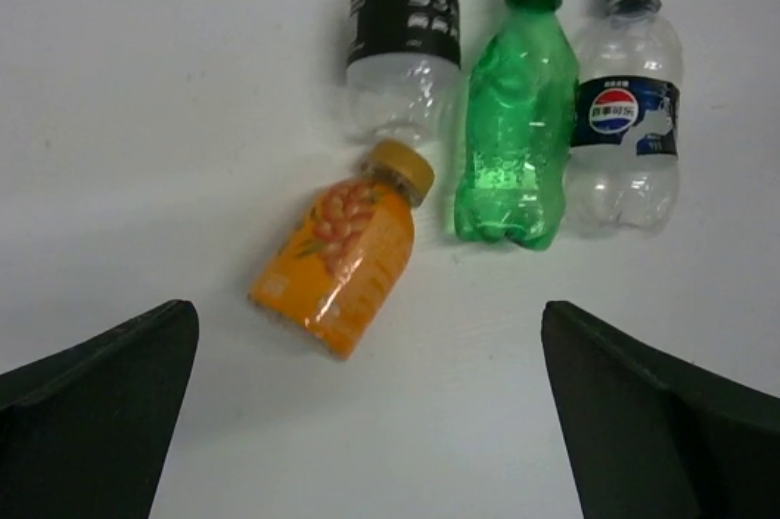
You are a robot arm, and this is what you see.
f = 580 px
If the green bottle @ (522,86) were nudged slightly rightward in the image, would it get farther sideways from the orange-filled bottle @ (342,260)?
yes
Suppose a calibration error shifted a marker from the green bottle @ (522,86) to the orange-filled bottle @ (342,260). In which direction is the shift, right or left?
left
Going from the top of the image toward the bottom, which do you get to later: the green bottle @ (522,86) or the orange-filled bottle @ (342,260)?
the orange-filled bottle
